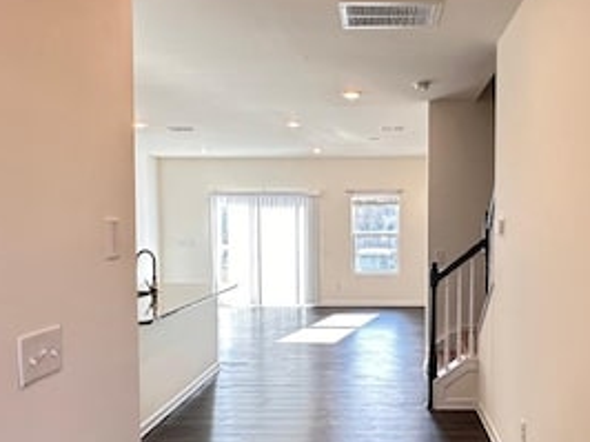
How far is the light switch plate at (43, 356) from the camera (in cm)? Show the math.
Endpoints: (60, 326), (21, 388)
Physical size ~ 18.1 cm
Apparent size = sqrt((60 - 21)**2 + (388 - 326)**2) = 73 px
Focal length ~ 620 px
Distance from the camera = focal length * physical size / apparent size = 620 * 18.1 / 73 = 153.7 cm
